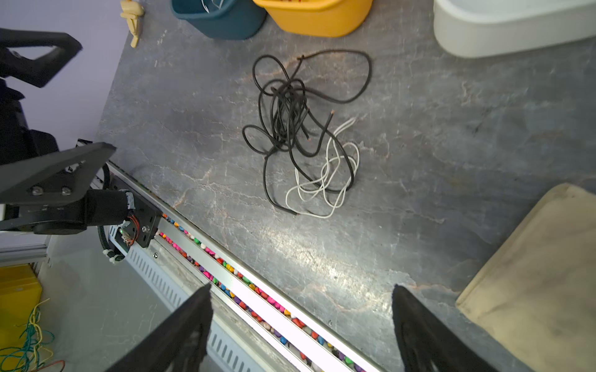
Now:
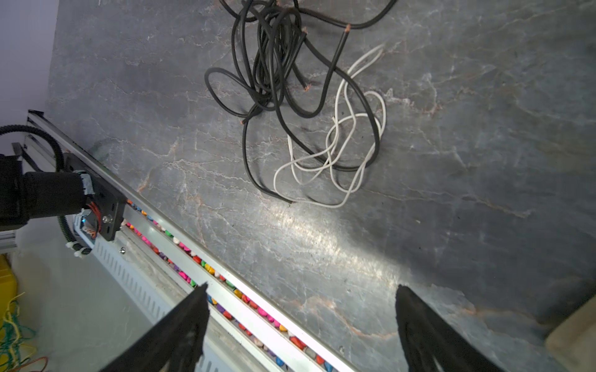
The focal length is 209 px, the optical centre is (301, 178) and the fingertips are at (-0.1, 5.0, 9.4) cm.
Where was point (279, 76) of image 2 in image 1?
[292, 130]
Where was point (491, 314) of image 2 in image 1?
[426, 287]
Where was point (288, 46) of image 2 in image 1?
[297, 111]
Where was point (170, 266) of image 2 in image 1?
[196, 267]
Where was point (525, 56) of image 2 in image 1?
[436, 128]
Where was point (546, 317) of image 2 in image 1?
[456, 287]
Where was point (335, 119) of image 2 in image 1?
[327, 159]
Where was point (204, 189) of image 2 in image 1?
[230, 205]
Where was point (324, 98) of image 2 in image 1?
[320, 144]
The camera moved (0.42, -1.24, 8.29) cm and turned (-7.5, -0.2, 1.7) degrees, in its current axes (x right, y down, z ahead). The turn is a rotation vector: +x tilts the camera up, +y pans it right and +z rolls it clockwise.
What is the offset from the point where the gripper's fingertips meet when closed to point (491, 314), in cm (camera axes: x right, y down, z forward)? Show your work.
In image 1: (426, 287)
Lens distortion: small
Corrected for the turn = (426, 287) rotated by (7.5, 0.2, -1.7) degrees = (423, 251)
Parallax in x = 423 - 491 = -68 px
Pixels from centre = 423 - 301 = 122 px
Depth = (focal length * move right - pixels from centre * move ahead) / parallax = (209 * 0.42 - 122 * 8.29) / (-68) = (87.78 - 1011.38) / (-68) = -923.6 / (-68) = 13.6 cm
Right of the camera: about 12.4 cm
Down from the camera: about 8.3 cm
From the fingertips = (right, down, depth) - fingertips = (12.4, 8.3, 13.6) - (-0.1, 5.0, 9.4) = (12.5, 3.3, 4.2) cm
Would the fingertips close on that exact spot? no
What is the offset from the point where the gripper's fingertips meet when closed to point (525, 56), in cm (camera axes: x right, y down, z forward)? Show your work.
In image 1: (436, 128)
Lens distortion: small
Corrected for the turn = (436, 128) rotated by (7.5, 0.2, -1.7) degrees = (441, 94)
Parallax in x = 441 - 525 = -84 px
Pixels from centre = 441 - 301 = 140 px
Depth = (focal length * move right - pixels from centre * move ahead) / parallax = (209 * 0.42 - 140 * 8.29) / (-84) = (87.78 - 1160.6) / (-84) = -1072.82 / (-84) = 12.8 cm
Right of the camera: about 13.8 cm
Down from the camera: about -7.1 cm
From the fingertips = (right, down, depth) - fingertips = (13.8, -7.1, 12.8) - (-0.1, 5.0, 9.4) = (13.9, -12.1, 3.4) cm
Would the fingertips close on that exact spot? no
